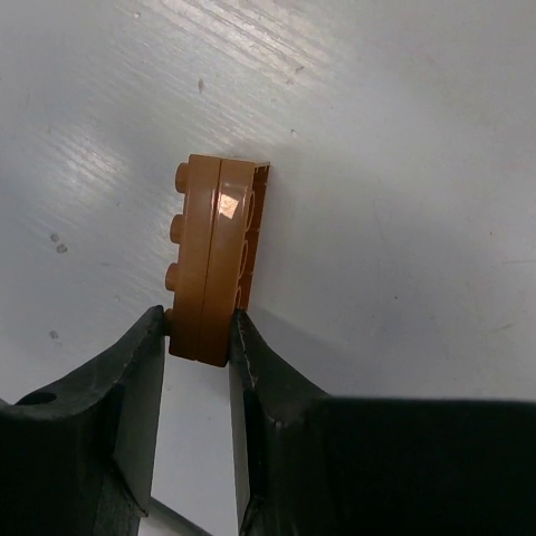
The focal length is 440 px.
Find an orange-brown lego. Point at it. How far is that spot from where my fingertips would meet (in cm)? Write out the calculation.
Where the fingertips would meet: at (197, 320), depth ≈ 14.9 cm
Orange-brown lego: at (222, 209), depth ≈ 13.2 cm
Ahead = object depth - fingertip depth = 13.2 - 14.9 = -1.7 cm
Right of the fingertips ≈ 0.8 cm
Down from the fingertips ≈ -3.5 cm
Total distance = √(ahead² + right² + down²) = √((-1.7)² + 0.8² + (-3.5)²) = 4.0 cm
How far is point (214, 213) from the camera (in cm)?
13.3
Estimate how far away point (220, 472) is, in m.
0.19
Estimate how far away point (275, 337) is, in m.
0.17
